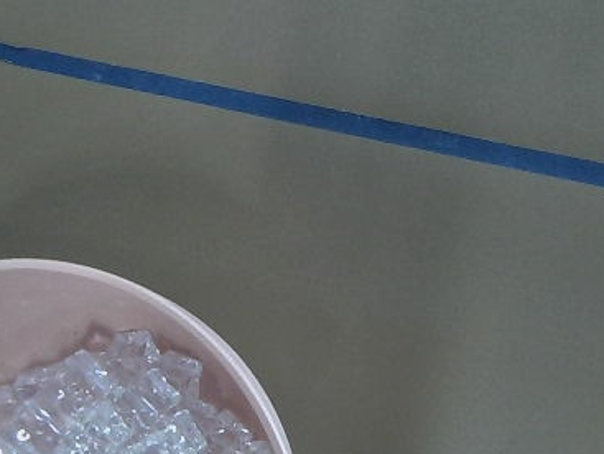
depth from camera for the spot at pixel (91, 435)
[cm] Roughly 30.7 centimetres from the viewpoint.
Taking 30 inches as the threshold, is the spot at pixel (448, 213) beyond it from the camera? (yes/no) no
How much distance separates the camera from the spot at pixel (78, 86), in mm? About 370 millimetres from the camera.
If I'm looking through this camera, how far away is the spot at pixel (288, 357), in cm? Estimated at 34.9 centimetres.
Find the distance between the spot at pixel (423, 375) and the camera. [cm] I'd say 33.9 centimetres.
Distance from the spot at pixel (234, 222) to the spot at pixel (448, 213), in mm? I'd say 98 millimetres.
